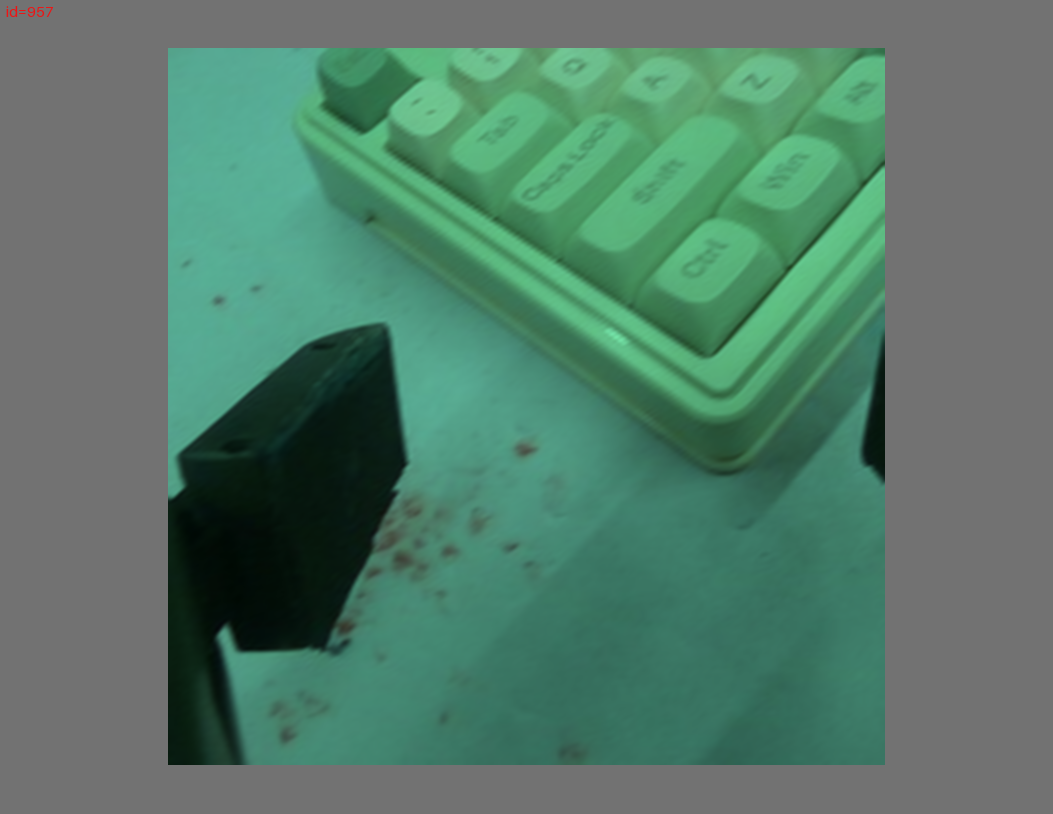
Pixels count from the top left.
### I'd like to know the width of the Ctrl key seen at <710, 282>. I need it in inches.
0.9 in

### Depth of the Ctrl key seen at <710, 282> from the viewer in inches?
4.3 in

